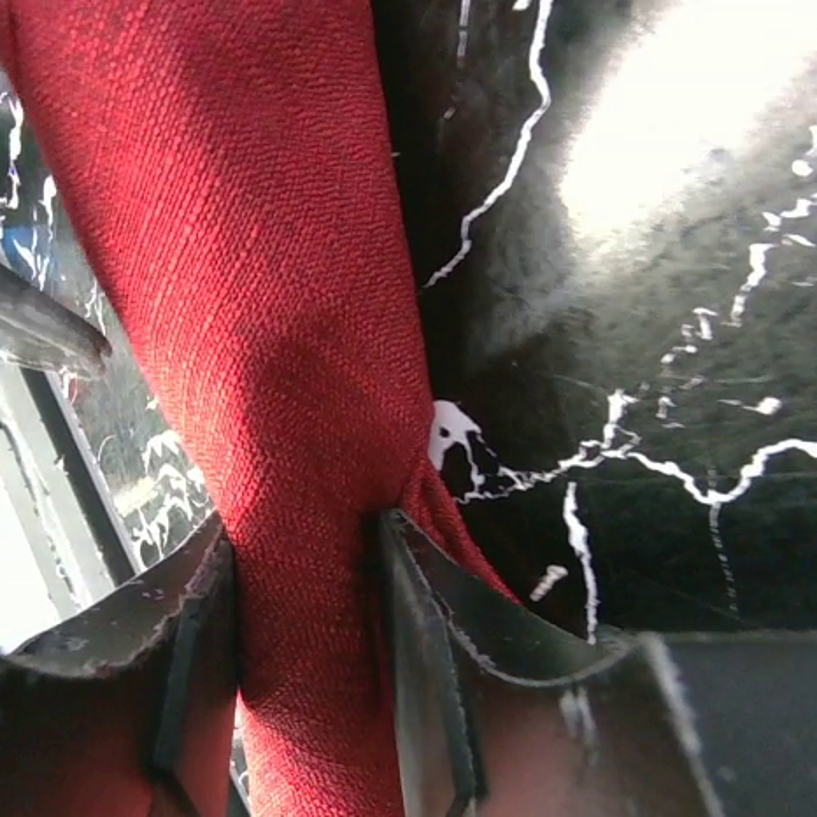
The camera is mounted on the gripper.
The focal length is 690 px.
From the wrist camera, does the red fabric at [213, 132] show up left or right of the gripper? left
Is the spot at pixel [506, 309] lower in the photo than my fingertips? no
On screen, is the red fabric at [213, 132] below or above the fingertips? above
